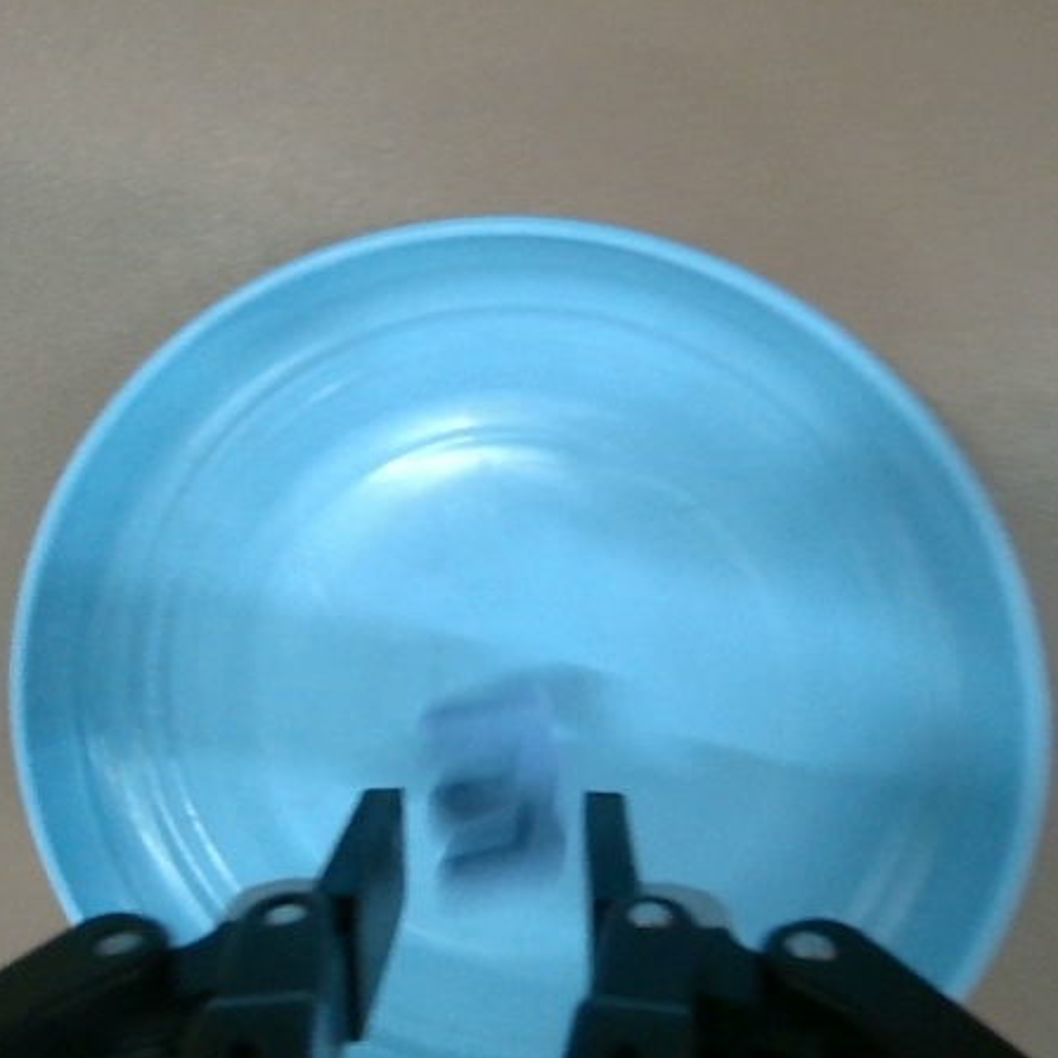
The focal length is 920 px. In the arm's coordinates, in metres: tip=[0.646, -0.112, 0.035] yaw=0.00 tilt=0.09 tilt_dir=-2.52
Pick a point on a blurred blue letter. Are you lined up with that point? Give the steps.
Blurred blue letter: pixel (495, 782)
Where the gripper would land: (510, 797)
Gap right in the image ≈ -0.004 m
Gap up in the image ≈ 0.002 m
Image right, in the arm's axes = (cos(yaw), sin(yaw)) = (cos(0.00), sin(0.00)) = (1.000, 0.000)
Image up, in the arm's axes = (-sin(yaw), cos(yaw)) = (0.000, 1.000)
Move = gap right × image right + gap up × image up = -0.004 × (1.000, 0.000) + 0.002 × (0.000, 1.000) = (-0.004, 0.002) m
Goal = tip + move = (0.646, -0.112) + (-0.004, 0.002) = (0.642, -0.110) m
Length of the move = √((-0.004)² + 0.002²) = 0.004 m
Lined up (within 0.02 m)? 0.004 < 0.02, so yes
